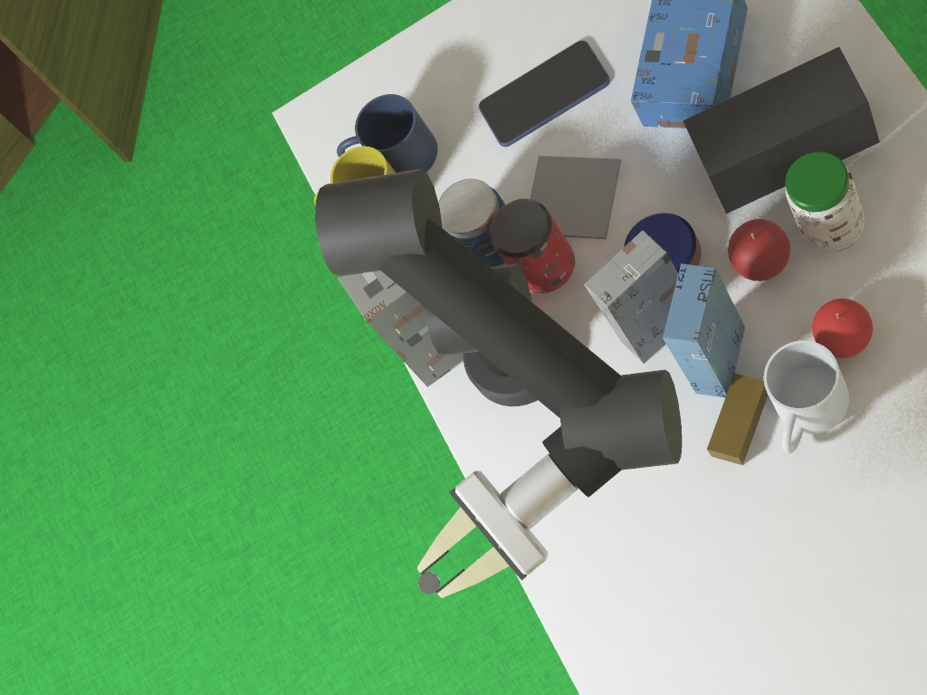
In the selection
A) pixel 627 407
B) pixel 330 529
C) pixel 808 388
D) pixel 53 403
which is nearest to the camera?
pixel 627 407

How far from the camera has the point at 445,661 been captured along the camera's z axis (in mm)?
3100

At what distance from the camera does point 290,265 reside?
136.24 inches

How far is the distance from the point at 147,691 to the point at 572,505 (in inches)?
48.11

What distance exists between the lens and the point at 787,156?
2.27m

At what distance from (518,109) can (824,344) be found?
0.52m

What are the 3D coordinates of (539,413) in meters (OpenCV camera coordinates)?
(0.087, 0.076, 2.321)

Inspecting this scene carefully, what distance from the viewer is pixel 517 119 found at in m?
2.47

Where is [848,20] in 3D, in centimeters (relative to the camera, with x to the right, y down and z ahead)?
(45.6, -38.7, 238.5)

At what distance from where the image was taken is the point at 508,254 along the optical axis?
7.503 ft

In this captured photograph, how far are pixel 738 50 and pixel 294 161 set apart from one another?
4.235 ft

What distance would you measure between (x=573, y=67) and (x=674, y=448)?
2.380 feet

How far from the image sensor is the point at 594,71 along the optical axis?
2.46 m

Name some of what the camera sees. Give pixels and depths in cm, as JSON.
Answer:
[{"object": "jar", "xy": [472, 217], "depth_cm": 233.0}]

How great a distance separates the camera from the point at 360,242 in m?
1.89

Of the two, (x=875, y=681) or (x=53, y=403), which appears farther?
(x=53, y=403)

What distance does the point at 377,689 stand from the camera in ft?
10.23

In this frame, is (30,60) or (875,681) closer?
(875,681)
